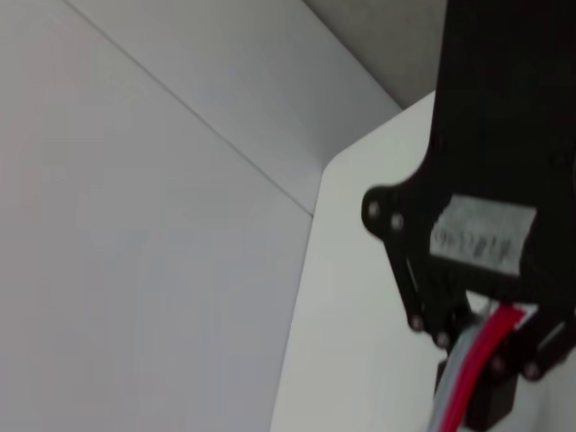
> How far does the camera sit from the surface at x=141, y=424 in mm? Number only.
419
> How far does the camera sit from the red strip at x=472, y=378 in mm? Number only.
149
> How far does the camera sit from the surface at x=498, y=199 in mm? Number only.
141
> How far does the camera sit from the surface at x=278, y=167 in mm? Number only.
650
